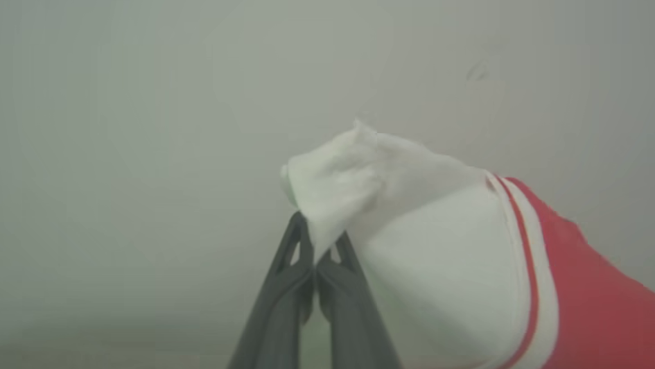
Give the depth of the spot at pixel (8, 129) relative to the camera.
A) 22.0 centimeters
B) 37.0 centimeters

B

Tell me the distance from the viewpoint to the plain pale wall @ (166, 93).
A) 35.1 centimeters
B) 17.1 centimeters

A

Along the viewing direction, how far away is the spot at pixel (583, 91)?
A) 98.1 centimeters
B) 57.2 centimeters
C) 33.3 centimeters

C

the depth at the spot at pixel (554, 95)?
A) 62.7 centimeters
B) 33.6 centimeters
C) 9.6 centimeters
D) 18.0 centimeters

B

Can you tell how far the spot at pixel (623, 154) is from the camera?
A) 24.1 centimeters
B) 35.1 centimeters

B

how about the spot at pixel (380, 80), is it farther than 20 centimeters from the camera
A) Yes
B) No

A

